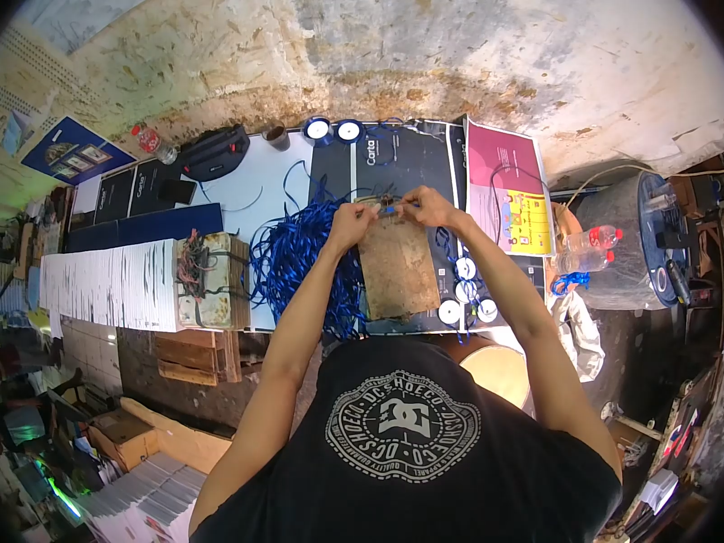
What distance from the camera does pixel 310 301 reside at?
1.443 feet

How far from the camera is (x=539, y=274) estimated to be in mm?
706

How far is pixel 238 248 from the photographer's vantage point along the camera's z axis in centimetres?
67.1

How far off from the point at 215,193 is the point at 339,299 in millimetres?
530

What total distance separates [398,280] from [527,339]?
1.029ft

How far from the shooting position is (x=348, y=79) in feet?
1.900

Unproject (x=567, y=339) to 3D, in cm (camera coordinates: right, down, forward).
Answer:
(94.8, 31.4, 99.1)

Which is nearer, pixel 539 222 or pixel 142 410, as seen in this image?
pixel 539 222

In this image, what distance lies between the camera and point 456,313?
2.320 feet

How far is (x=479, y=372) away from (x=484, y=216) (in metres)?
0.555

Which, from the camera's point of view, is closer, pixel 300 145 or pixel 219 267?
pixel 219 267

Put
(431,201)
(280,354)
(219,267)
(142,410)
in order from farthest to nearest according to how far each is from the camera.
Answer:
(142,410), (219,267), (431,201), (280,354)

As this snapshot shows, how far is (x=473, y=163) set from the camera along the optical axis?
0.745 meters

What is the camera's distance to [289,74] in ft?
1.781

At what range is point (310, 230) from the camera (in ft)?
2.151

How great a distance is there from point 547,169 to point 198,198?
1.421m

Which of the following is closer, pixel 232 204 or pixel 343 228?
pixel 343 228

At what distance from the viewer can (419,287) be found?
606 millimetres

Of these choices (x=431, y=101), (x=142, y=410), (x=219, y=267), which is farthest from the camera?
(x=142, y=410)

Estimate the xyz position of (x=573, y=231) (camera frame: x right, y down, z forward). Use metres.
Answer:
(0.954, -0.178, 0.971)

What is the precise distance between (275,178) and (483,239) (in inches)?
23.63

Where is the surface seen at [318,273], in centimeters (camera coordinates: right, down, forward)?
(-7.3, 0.3, 46.6)

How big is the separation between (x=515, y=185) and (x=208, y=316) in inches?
36.68
